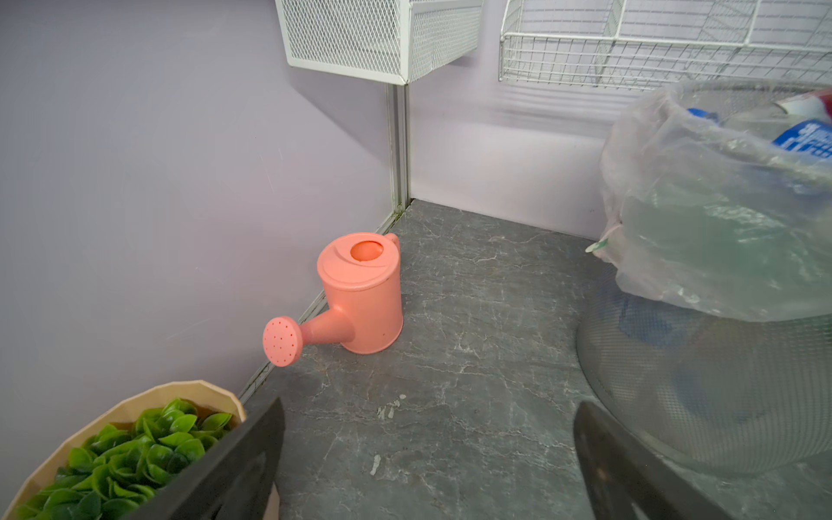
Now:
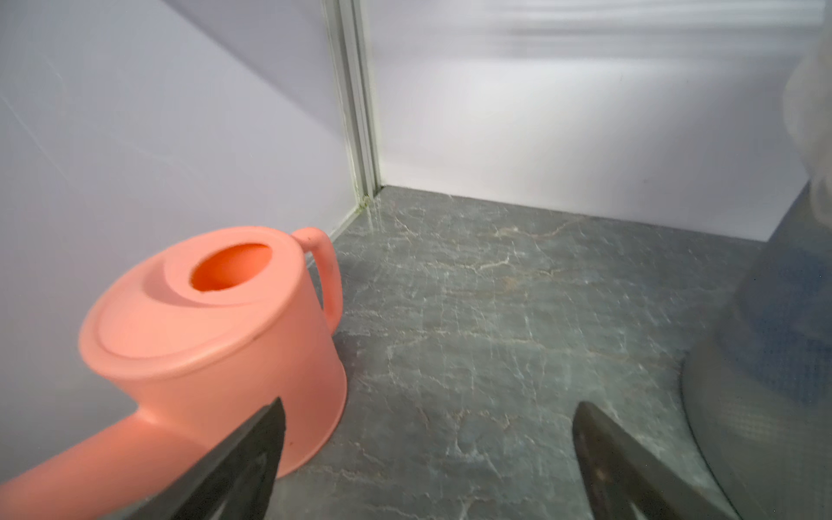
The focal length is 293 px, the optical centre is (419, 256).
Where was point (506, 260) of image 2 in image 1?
[494, 257]
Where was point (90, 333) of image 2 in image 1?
[324, 273]
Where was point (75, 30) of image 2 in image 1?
[288, 133]
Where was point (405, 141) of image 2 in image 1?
[431, 169]
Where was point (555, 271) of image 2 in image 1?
[524, 265]
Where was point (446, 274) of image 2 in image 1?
[456, 263]
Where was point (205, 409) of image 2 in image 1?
[363, 307]
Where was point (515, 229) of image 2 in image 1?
[502, 237]
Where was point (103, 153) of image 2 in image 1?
[289, 189]
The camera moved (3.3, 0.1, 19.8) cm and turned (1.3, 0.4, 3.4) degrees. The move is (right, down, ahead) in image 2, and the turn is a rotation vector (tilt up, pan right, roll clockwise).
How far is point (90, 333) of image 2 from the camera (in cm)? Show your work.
Same point in image 1: (324, 273)
Lens distortion: small
Without the rotation = (324, 273) rotated by (-1.3, -0.4, -3.4) degrees = (323, 285)
Disparity in x = 323 − 90 = 233 px
Pixels from centre = 323 − 419 = -96 px
Depth = (focal length × move right − pixels from centre × move ahead) ÷ disparity = (293 × 3.3 − (-96) × 19.8) ÷ 233 = (966.9 − (-1900.8)) ÷ 233 = 2867.7 ÷ 233 = 12.3 cm
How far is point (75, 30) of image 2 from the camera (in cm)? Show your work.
Same point in image 1: (288, 133)
Lens distortion: small, but non-square pixels can throw off triangulation
Depth by eye ≈ 18.1 cm
